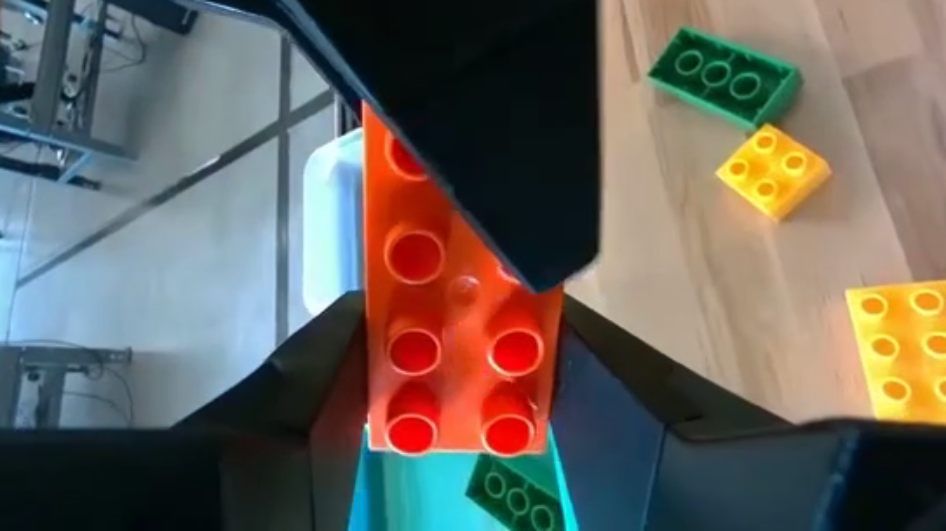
> Measure longest side of the green block at x=737, y=84. Measure in cm. Number only.
6.7
> How wide should I open the fingers to get around the green block at x=737, y=84? Measure in cm. Number only.
3.7
> Camera-to-orange block at x=462, y=329 range? Measure in cm. Number only.
9.0
